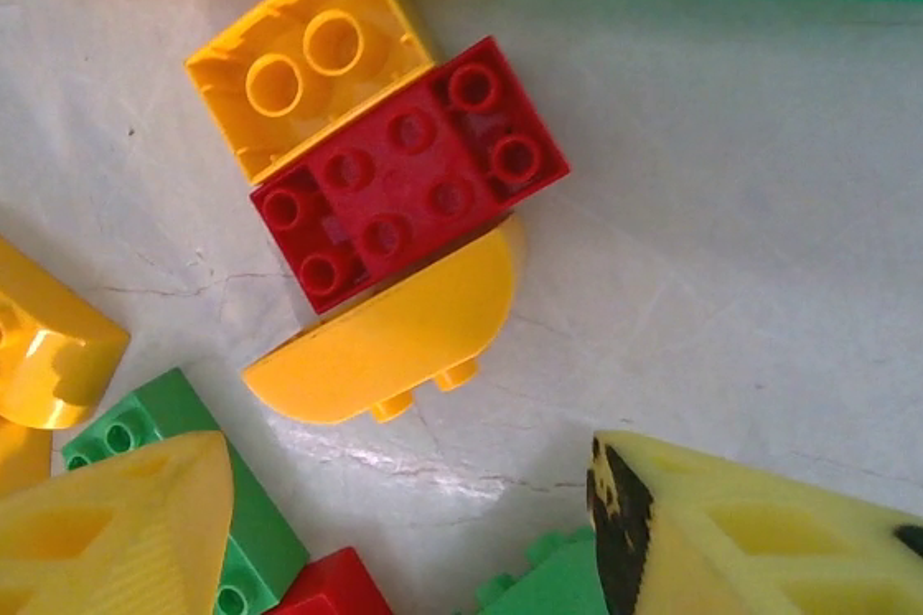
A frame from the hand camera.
- Suppose the green brick seen at (x=264, y=561) and the red lego seen at (x=407, y=182) switched positions. On which side of the green brick seen at (x=264, y=561) would the red lego seen at (x=407, y=182) then be, left or right?
- left
- If the green brick seen at (x=264, y=561) drifted to the right in the image and the red lego seen at (x=407, y=182) didn't move, would the two get closer horizontally?
- yes
- Scanning this photo from top to bottom, which do you reach first, the green brick seen at (x=264, y=561) or the red lego seen at (x=407, y=182)?
- the red lego
